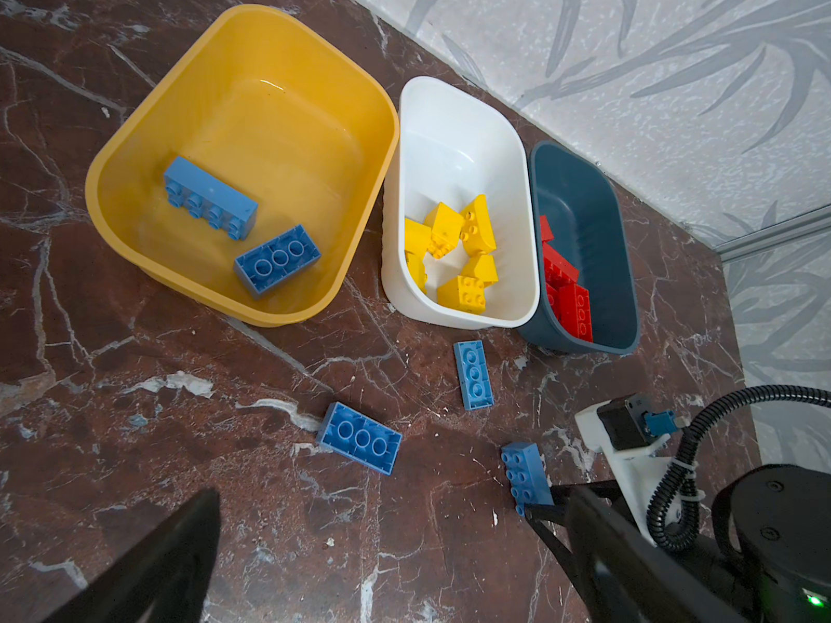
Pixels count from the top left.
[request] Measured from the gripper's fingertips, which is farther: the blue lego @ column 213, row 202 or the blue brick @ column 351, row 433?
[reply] the blue lego
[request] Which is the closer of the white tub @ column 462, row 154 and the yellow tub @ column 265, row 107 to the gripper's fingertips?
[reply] the yellow tub
